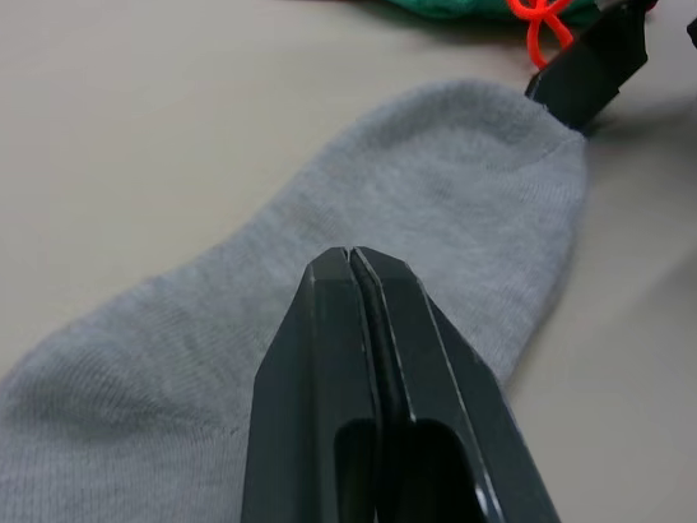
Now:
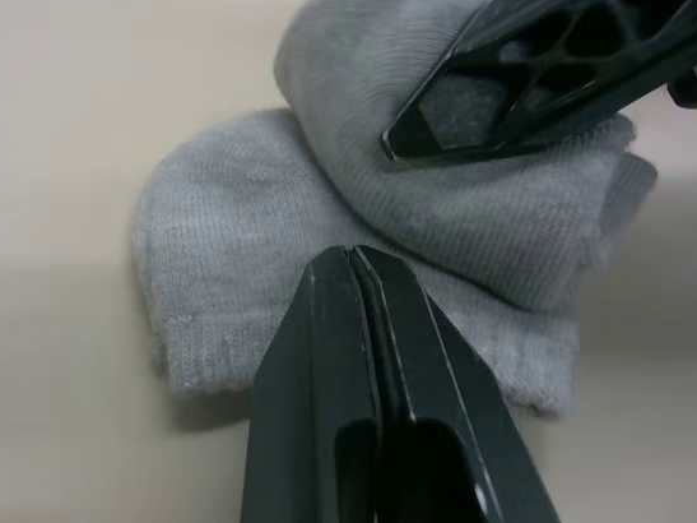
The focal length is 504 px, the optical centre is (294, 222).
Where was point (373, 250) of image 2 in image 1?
on the gripper
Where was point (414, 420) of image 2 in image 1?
on the gripper
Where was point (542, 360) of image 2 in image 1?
hidden
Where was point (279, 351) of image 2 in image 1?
on the gripper
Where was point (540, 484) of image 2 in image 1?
on the gripper
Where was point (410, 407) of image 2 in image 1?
on the gripper
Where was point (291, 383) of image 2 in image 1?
on the gripper
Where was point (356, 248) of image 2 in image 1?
on the gripper
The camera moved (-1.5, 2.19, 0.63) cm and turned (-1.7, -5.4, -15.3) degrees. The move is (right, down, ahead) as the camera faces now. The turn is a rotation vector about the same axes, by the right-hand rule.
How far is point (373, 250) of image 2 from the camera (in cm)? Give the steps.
In image 1: it moves with the camera, so can't triangulate
Depth ≈ 8.6 cm
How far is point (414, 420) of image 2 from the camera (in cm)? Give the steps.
In image 1: it moves with the camera, so can't triangulate
Depth ≈ 5.6 cm
